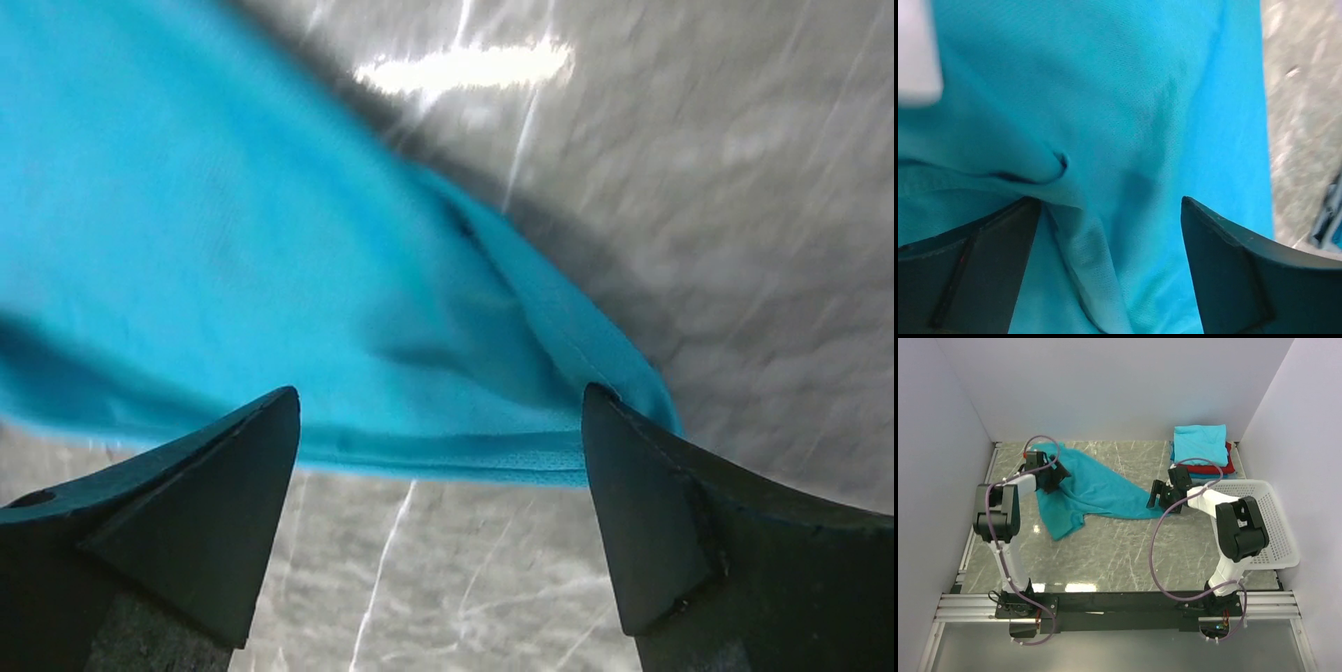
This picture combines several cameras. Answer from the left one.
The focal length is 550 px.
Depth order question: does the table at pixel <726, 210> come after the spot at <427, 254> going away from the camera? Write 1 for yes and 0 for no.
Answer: 0
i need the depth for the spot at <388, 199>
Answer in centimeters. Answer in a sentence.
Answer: The range from the camera to the spot at <388, 199> is 14.1 cm.
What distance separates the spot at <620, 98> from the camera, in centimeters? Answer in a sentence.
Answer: From the lens, the spot at <620, 98> is about 11.8 cm away.
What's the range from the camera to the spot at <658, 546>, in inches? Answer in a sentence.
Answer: The spot at <658, 546> has a depth from the camera of 3.6 in.
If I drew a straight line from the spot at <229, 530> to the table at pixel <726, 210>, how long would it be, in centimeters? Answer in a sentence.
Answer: From the spot at <229, 530> to the table at pixel <726, 210> it is 12.2 cm.
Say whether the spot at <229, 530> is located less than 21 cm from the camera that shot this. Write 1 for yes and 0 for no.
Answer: 1
